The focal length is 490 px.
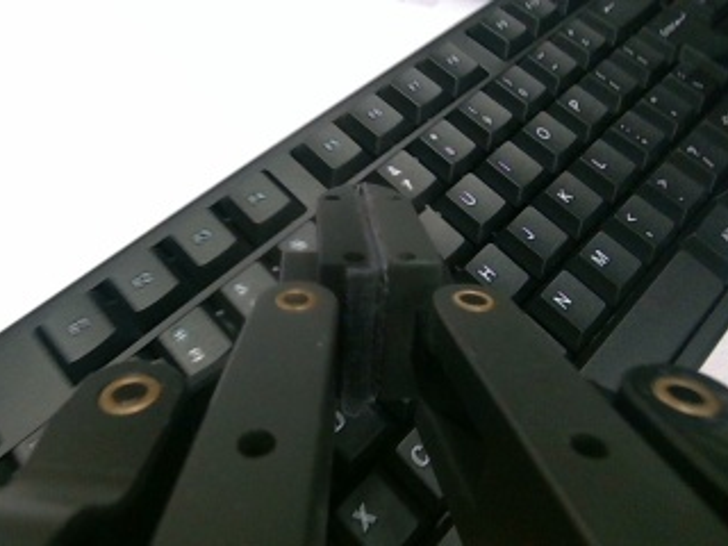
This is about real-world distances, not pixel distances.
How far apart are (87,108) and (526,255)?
0.158 meters

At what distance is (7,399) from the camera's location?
108mm

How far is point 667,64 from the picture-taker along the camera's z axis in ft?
0.608

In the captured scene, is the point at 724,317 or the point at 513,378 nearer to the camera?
the point at 513,378

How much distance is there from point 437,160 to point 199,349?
3.52 inches

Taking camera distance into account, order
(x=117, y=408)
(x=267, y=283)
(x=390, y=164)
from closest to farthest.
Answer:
(x=117, y=408)
(x=267, y=283)
(x=390, y=164)

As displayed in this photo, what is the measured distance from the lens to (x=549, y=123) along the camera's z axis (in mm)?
163

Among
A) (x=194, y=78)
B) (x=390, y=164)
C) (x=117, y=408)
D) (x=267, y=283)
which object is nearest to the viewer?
(x=117, y=408)

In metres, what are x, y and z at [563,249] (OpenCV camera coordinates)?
(0.056, -0.007, 0.143)

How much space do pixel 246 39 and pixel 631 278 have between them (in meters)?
0.164

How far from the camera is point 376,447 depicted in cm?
11.5

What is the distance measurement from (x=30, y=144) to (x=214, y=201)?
0.261 feet

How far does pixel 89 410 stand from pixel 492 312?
0.058 m

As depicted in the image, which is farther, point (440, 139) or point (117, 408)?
point (440, 139)

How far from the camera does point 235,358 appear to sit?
0.065 m

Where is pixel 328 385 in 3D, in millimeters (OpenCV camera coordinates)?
(-5, 14, 62)

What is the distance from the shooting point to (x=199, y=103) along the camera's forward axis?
17.7cm

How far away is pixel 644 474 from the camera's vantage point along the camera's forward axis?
5.2cm

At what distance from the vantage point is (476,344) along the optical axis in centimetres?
7.1

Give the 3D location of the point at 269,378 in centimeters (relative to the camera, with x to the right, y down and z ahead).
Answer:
(-1.2, 1.3, 6.2)

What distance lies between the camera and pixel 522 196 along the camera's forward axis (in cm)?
15.1

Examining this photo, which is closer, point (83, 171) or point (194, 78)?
point (83, 171)
